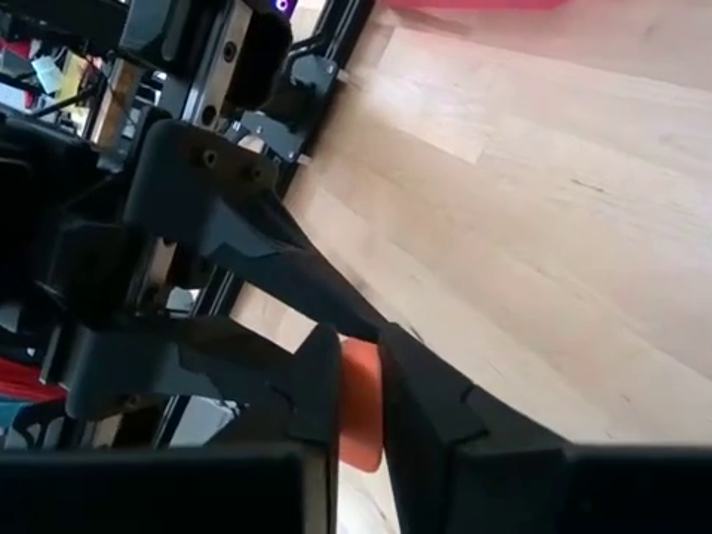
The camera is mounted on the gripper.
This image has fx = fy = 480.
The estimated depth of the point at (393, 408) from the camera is 9 centimeters.
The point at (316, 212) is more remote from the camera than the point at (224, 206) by 41 centimeters.
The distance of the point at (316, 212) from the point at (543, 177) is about 27 centimeters.
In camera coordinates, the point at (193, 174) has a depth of 14 centimeters.
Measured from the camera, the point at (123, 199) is 14 centimeters away.
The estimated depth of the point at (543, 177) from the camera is 36 centimeters.
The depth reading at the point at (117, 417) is 17 centimeters.
